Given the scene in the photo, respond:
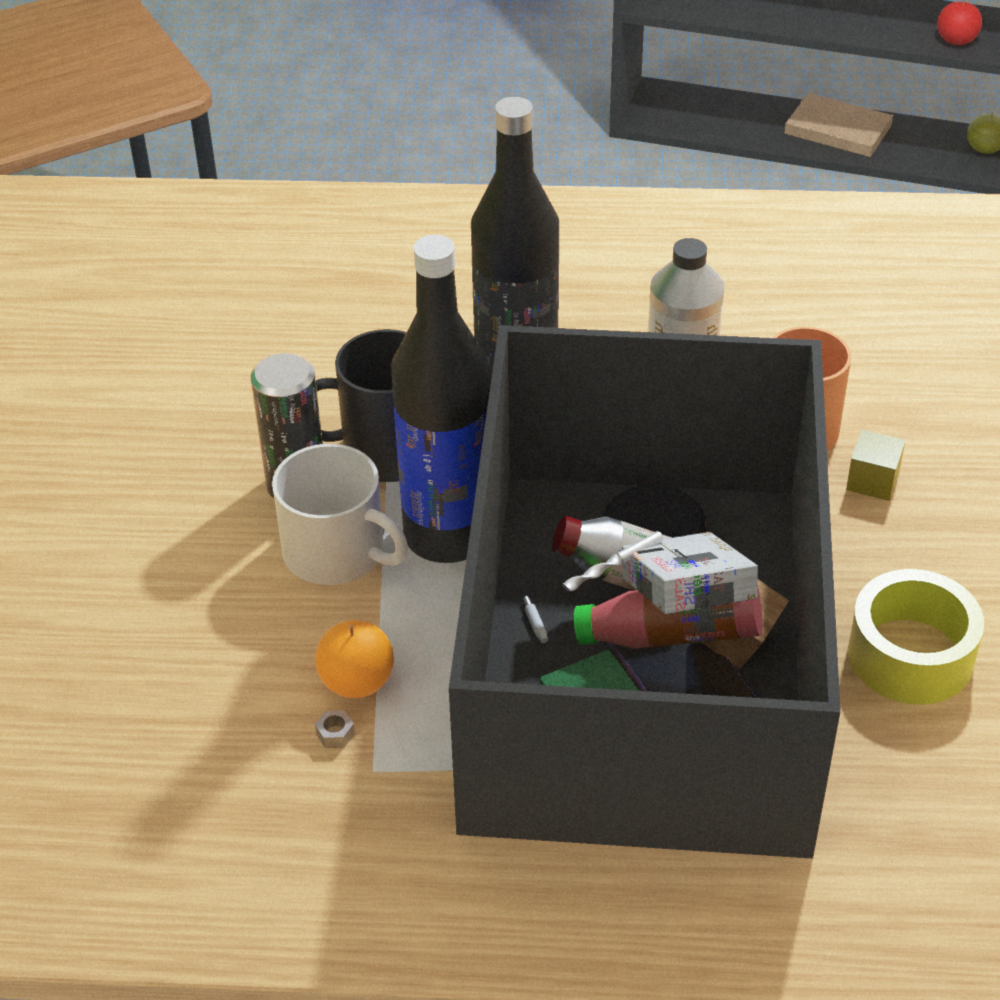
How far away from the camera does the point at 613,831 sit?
1.34 m

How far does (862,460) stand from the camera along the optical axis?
157.4 cm

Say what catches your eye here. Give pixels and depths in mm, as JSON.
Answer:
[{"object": "block", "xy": [875, 465], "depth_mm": 1572}]

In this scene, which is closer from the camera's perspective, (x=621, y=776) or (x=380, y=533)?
(x=621, y=776)

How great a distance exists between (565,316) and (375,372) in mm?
235

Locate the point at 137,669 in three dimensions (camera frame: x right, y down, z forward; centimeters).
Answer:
(-28.9, 13.5, 147.2)

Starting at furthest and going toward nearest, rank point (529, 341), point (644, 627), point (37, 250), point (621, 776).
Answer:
1. point (37, 250)
2. point (529, 341)
3. point (644, 627)
4. point (621, 776)

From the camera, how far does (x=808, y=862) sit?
1.33 meters

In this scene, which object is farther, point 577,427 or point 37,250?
point 37,250

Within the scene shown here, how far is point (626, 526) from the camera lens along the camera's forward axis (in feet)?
4.79

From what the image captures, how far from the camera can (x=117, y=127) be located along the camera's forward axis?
277.8 centimetres

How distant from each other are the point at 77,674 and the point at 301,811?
231 millimetres

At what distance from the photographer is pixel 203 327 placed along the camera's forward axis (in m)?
1.77

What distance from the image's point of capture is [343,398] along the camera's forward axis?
1573 millimetres

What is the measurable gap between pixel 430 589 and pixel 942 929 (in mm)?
491

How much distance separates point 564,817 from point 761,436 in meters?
0.40

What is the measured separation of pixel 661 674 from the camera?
1.45m

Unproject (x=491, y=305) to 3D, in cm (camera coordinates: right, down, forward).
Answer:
(-0.7, -16.8, 159.7)
